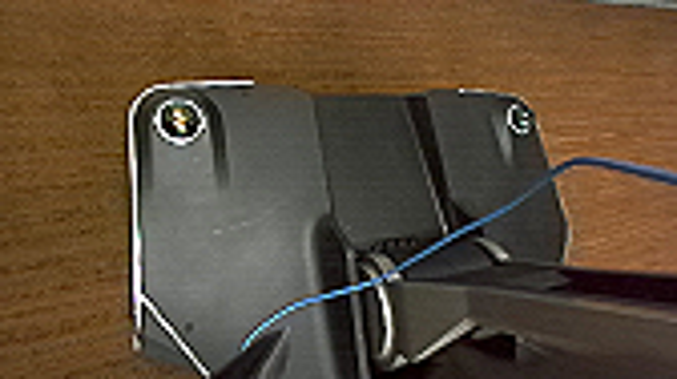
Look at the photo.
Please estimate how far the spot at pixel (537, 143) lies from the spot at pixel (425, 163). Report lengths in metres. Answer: Approx. 0.227 m
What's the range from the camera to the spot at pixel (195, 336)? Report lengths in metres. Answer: Approx. 0.384 m
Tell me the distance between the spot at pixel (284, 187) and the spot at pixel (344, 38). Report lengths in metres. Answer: Approx. 0.358 m
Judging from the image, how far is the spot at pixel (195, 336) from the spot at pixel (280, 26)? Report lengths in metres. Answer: Approx. 0.535 m
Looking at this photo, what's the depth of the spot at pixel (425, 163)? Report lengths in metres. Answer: Approx. 0.581 m
